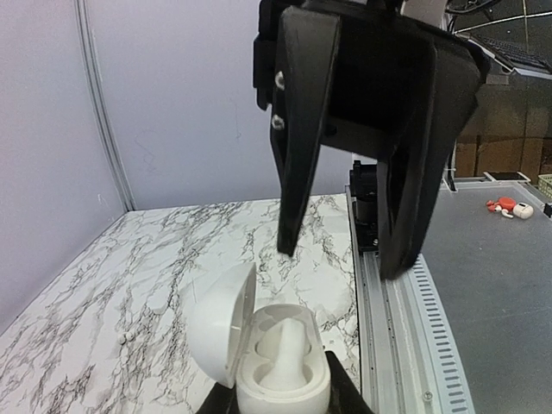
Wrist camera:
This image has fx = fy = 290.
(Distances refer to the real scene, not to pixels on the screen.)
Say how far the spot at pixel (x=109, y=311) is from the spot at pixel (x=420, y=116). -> 22.0 inches or so.
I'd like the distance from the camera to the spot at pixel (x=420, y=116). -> Depth: 3.2 inches.
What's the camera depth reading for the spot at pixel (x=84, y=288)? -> Somewhere near 20.6 inches.
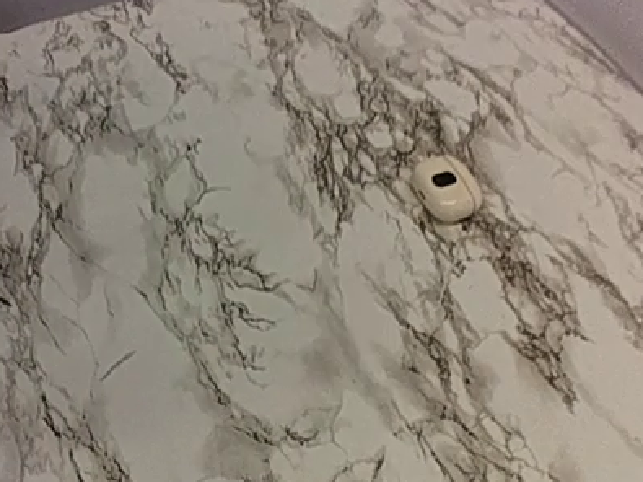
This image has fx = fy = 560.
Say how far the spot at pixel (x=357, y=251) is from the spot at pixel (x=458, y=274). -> 2.9 inches or so.
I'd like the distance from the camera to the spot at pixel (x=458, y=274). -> Depth: 15.2 inches.
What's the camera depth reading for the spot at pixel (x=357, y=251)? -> Somewhere near 15.3 inches.
